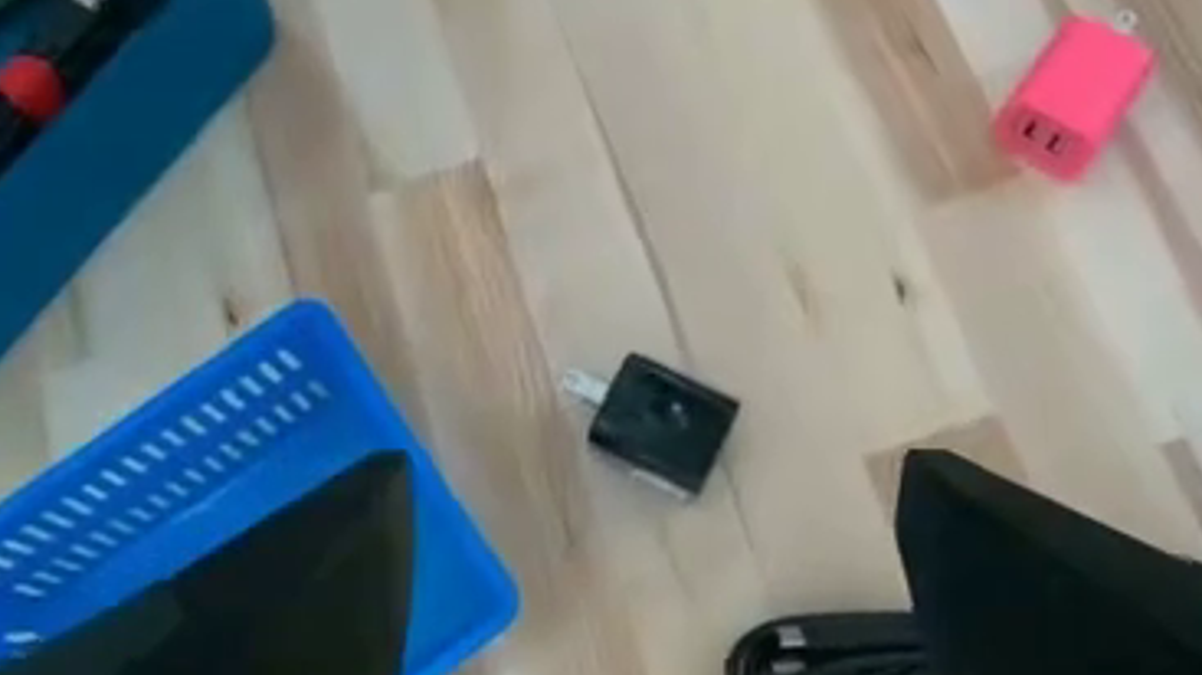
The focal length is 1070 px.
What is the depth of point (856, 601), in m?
0.331
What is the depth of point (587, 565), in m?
0.342
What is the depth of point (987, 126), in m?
0.377
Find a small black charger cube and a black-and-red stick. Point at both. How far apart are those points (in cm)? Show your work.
Small black charger cube: pixel (659, 424), depth ≈ 32.1 cm
Black-and-red stick: pixel (8, 86), depth ≈ 38.3 cm
Offset across the image ≈ 25.8 cm
Depth offset = 38.3 - 32.1 = 6.2 cm
Straight-line distance = sqrt(offset across the image^2 + depth offset^2) = sqrt(25.8^2 + 6.2^2) = 26.5 cm
